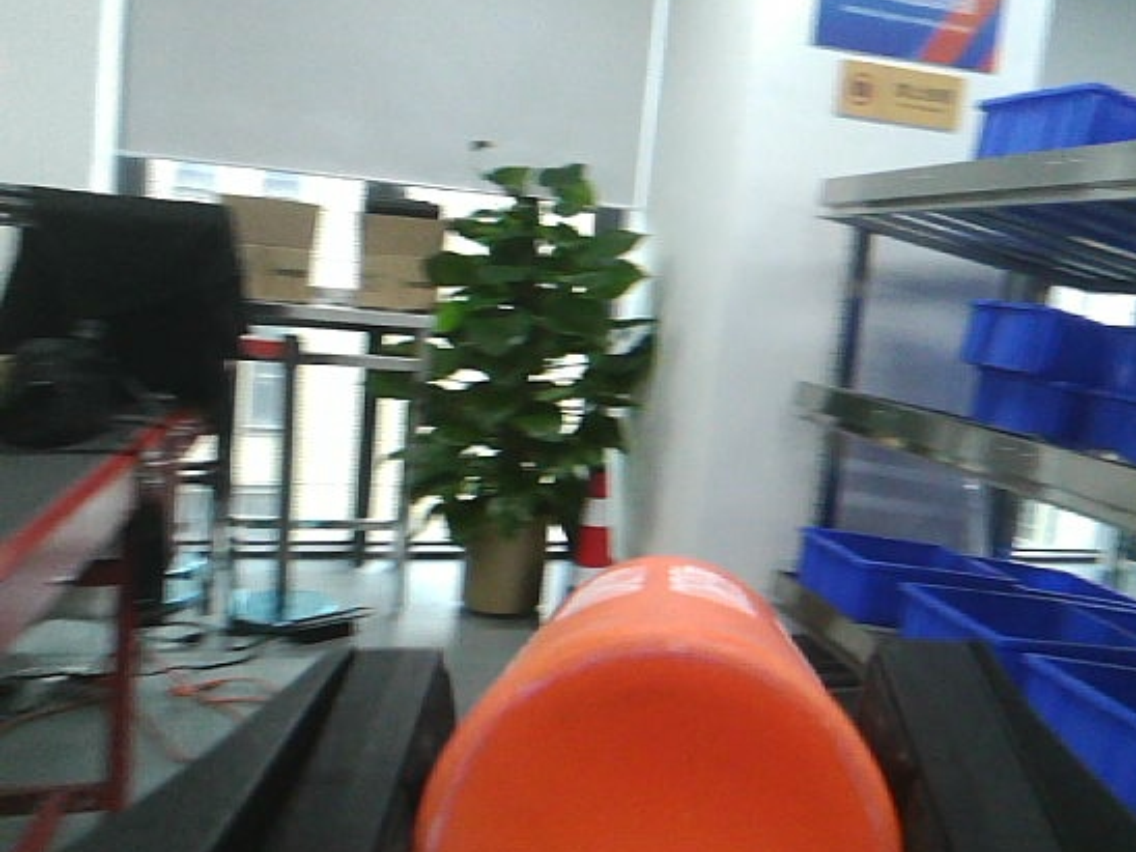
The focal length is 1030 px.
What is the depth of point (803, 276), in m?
2.694
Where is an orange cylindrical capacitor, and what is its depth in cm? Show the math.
Pixel: (660, 763)
Edges: (438, 758), (873, 758)
Span in pixels = 873 − 438 = 435 px
True span ≈ 3.7 cm
Distance = focal length × true span ÷ span in pixels = 1030 × 3.7 ÷ 435 = 8.8 cm
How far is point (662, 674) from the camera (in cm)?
8.5
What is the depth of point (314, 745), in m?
0.090
